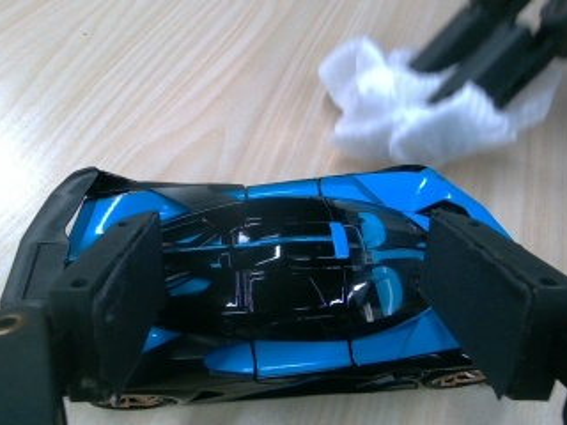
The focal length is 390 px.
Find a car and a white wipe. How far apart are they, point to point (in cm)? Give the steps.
Car: pixel (296, 316), depth ≈ 8.8 cm
White wipe: pixel (399, 128), depth ≈ 13.5 cm
Offset in the image plane ≈ 6.7 cm
Depth offset = 13.5 − 8.8 = 4.7 cm
Total distance = √(offset in the image plane² + depth offset²) = √(6.7² + 4.7²) = 8.2 cm
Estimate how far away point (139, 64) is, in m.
0.216
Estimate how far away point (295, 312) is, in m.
0.088
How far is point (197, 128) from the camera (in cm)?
18.3
